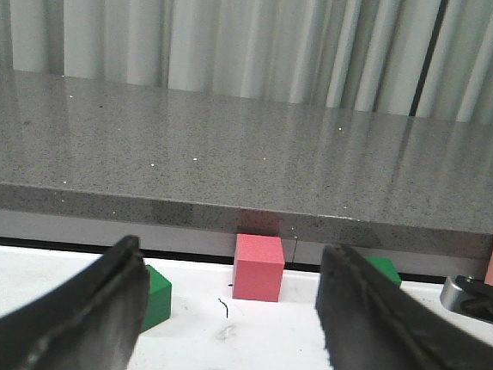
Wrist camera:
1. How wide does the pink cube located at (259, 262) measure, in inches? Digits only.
2.4
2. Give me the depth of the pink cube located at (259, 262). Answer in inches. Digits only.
20.4
